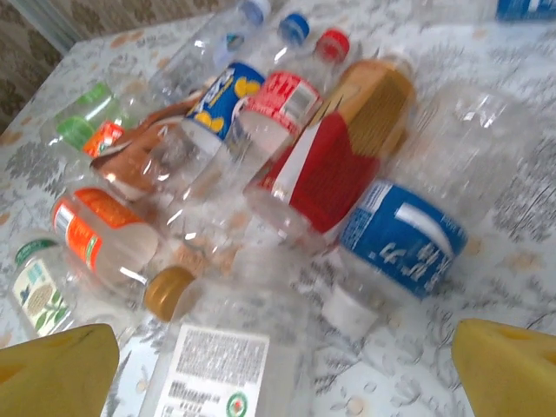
1. Are my jaws positioned on the left of the white-labelled bottle seen at column 213, row 366? Return a boolean.
False
2. To put the blue-labelled bottle seen at column 404, row 239 where the red-labelled bottle seen at column 317, row 169 is, should it go right or left in the photo?
left
3. Can you tell me whether moving the gripper 4 cm forward would bring its fingertips beyond the blue-labelled bottle seen at column 404, row 239? Return a boolean.
False
4. In the frame, which way do you look from the red-labelled bottle seen at column 317, row 169 to find the white-labelled bottle seen at column 213, row 366: down or up?
down
5. To bring the blue-labelled bottle seen at column 404, row 239 over to the white-labelled bottle seen at column 213, row 366, does the robot need to move it down or up in the image?
down
